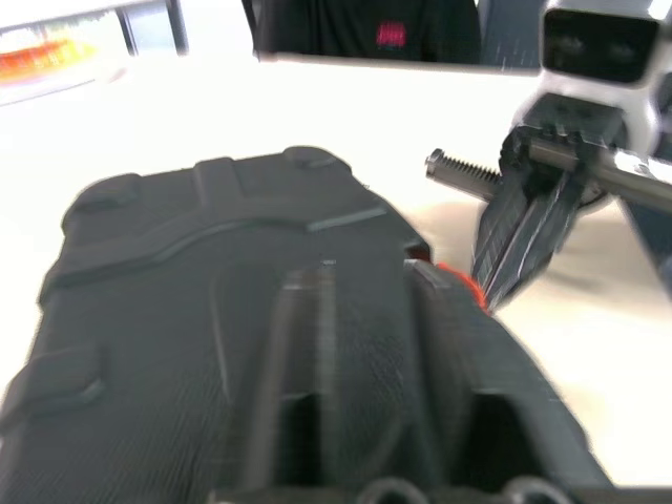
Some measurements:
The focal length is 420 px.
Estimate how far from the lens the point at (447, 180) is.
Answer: 21.9 centimetres
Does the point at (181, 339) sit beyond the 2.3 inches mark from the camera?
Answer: yes
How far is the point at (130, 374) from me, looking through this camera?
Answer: 13.6 centimetres
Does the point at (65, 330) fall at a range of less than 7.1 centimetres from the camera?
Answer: no
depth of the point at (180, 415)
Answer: 12.4 centimetres
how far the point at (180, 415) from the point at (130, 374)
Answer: 2.6 centimetres
